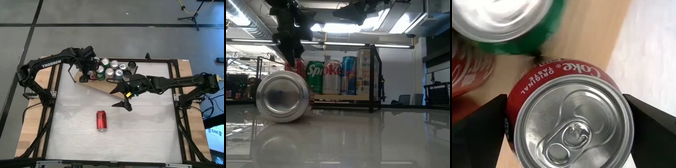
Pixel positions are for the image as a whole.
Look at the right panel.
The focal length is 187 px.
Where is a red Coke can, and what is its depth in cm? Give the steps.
Position in the image: (570, 122)
Endpoints: (506, 116), (632, 116)
Span in the image = 632 - 506 = 126 px
Physical span ~ 5.7 cm
Distance = focal length * physical span / span in the image = 187 * 5.7 / 126 = 8.5 cm
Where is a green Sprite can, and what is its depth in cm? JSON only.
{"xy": [498, 2], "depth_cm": 8.2}
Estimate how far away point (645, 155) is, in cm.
7.8
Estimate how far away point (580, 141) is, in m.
0.083
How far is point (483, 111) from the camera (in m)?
0.082
